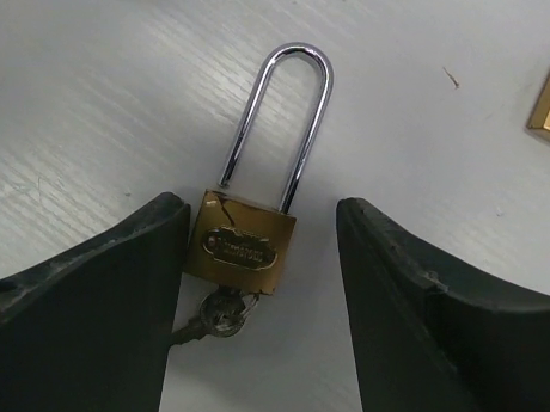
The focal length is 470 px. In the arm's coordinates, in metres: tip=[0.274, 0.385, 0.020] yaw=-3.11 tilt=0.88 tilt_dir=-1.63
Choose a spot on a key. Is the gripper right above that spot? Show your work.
Key: pixel (219, 318)
Spot straight below the gripper: (261, 207)
Error right in the image ≈ -0.013 m
Error up in the image ≈ -0.036 m
Image right, in the arm's axes = (cos(yaw), sin(yaw)) = (cos(-3.11), sin(-3.11)) = (-1.000, -0.032)
Image up, in the arm's axes = (-sin(yaw), cos(yaw)) = (0.032, -1.000)
Move = error right · image right + error up · image up = -0.013 · (-1.000, -0.032) + (-0.036) · (0.032, -1.000) = (0.012, 0.036) m
New position = tip + move = (0.274, 0.385) + (0.012, 0.036) = (0.286, 0.421) m
Length of the move = √(0.012² + 0.036²) = 0.038 m
Lined up (within 0.02 m)? 0.038 ≥ 0.02, so no
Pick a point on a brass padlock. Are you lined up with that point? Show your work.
Brass padlock: pixel (239, 243)
Spot straight below the gripper: (261, 207)
Error right in the image ≈ -0.007 m
Error up in the image ≈ -0.010 m
Image right, in the arm's axes = (cos(yaw), sin(yaw)) = (cos(-3.11), sin(-3.11)) = (-1.000, -0.032)
Image up, in the arm's axes = (-sin(yaw), cos(yaw)) = (0.032, -1.000)
Move = error right · image right + error up · image up = -0.007 · (-1.000, -0.032) + (-0.010) · (0.032, -1.000) = (0.007, 0.010) m
New position = tip + move = (0.274, 0.385) + (0.007, 0.010) = (0.281, 0.395) m
Length of the move = √(0.007² + 0.010²) = 0.012 m
Lined up (within 0.02 m)? 0.012 < 0.02, so yes
